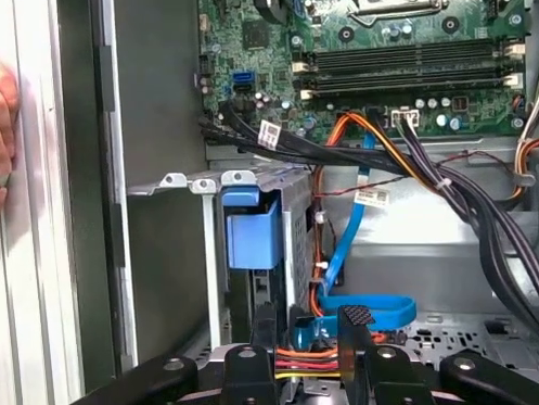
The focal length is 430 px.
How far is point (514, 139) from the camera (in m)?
0.31
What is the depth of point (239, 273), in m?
0.21
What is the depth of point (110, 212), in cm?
20.9
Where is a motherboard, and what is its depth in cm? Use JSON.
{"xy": [360, 1], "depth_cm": 32.0}
